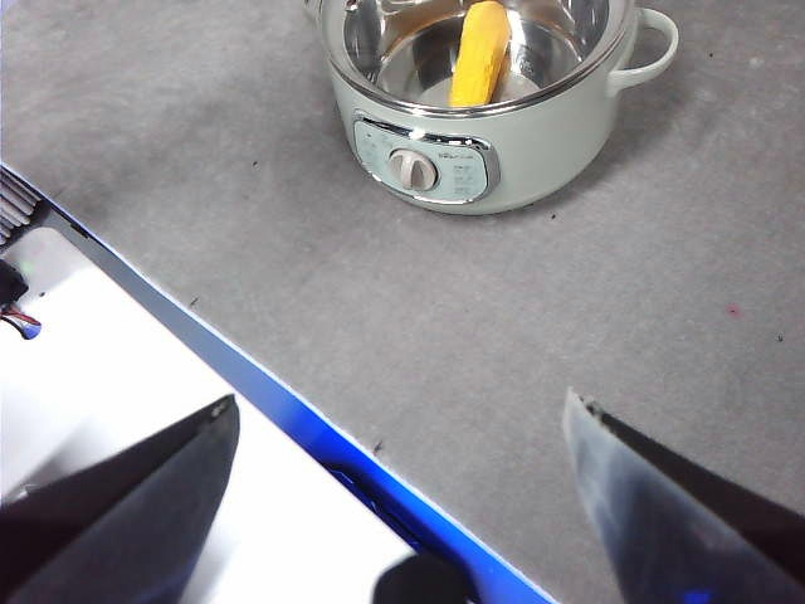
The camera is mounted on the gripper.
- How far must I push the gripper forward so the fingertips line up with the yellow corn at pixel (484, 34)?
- Something like 16.8 inches.
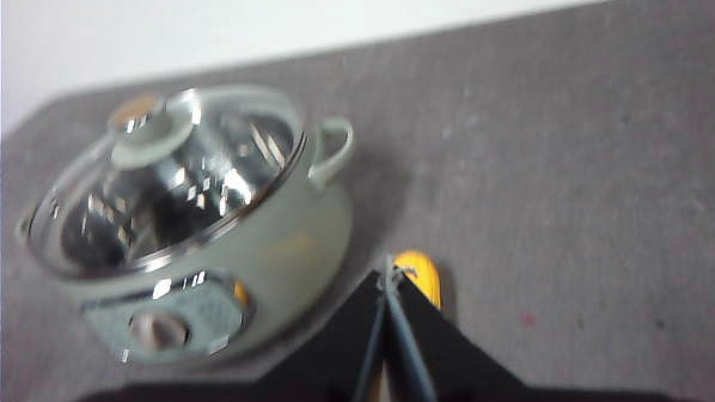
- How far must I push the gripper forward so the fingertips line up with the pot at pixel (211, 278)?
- Something like 8.6 inches.
